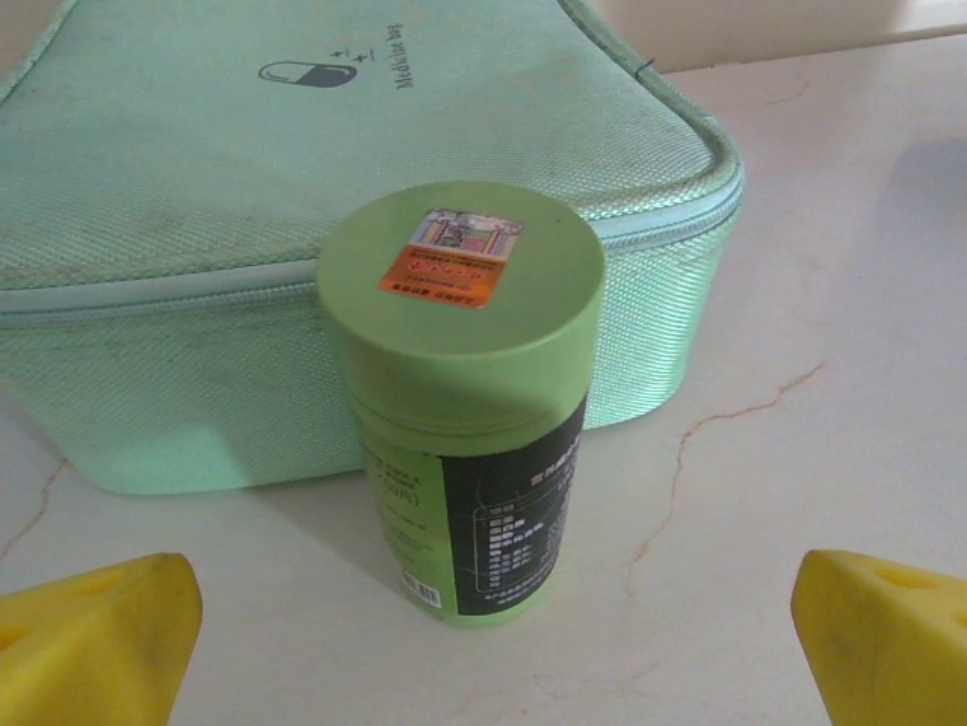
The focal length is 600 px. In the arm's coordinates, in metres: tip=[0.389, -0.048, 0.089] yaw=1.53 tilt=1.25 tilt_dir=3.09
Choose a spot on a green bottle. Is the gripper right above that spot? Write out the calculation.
Green bottle: at (461, 409)
Spot straight below the gripper: (493, 719)
Offset right in the image ≈ -0.006 m
Offset up in the image ≈ 0.019 m
Image right, in the arm's axes = (cos(yaw), sin(yaw)) = (cos(1.53), sin(1.53)) = (0.041, 0.999)
Image up, in the arm's axes = (-sin(yaw), cos(yaw)) = (-0.999, 0.041)
Move = offset right · image right + offset up · image up = -0.006 · (0.041, 0.999) + 0.019 · (-0.999, 0.041) = (-0.019, -0.005) m
Target = tip + move = (0.389, -0.048) + (-0.019, -0.005) = (0.370, -0.053) m
Length of the move = √((-0.019)² + (-0.005)²) = 0.01965 m
Lined up (within 0.02 m)? 0.01965 < 0.02, so yes
